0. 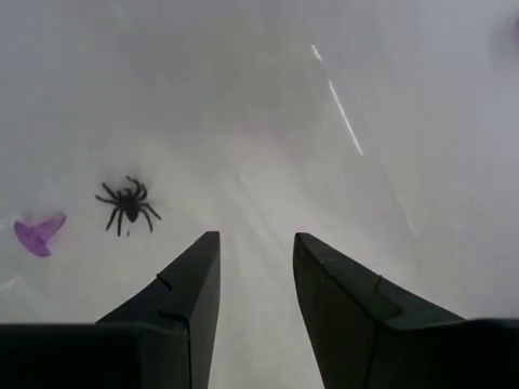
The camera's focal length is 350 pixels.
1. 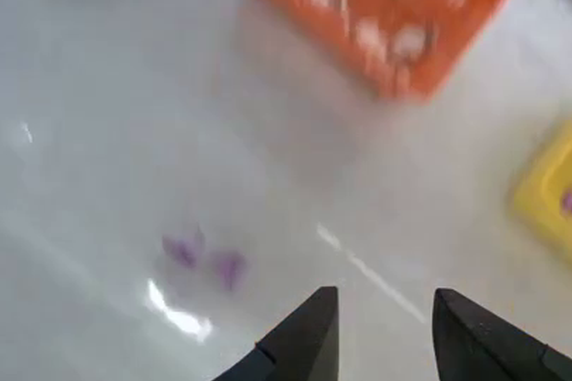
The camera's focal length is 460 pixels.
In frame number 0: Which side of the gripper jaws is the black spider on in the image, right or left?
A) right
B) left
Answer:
B
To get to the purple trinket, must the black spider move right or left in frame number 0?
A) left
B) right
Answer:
A
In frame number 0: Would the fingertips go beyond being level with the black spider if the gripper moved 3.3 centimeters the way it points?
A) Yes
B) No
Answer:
B
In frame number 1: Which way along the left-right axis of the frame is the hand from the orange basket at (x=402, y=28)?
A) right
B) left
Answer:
B
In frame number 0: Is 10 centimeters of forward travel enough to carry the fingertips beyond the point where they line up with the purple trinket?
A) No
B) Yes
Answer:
B
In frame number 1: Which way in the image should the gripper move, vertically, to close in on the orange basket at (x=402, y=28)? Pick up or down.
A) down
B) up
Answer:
B
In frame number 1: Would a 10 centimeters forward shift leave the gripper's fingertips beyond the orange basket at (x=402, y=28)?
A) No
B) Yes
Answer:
A
